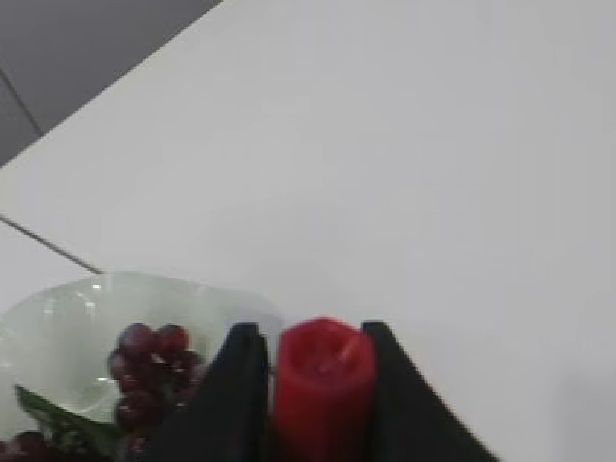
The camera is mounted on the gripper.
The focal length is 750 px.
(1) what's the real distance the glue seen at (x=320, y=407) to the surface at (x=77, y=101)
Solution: 121.9 cm.
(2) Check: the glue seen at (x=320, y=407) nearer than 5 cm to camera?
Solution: No.
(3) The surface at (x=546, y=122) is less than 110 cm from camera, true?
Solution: Yes.
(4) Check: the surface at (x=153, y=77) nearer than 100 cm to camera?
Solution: Yes.
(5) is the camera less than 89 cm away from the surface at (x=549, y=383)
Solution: Yes.
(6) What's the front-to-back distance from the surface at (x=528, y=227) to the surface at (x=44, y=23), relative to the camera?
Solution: 70.1 cm.
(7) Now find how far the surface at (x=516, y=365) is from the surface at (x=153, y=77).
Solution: 52.5 cm.
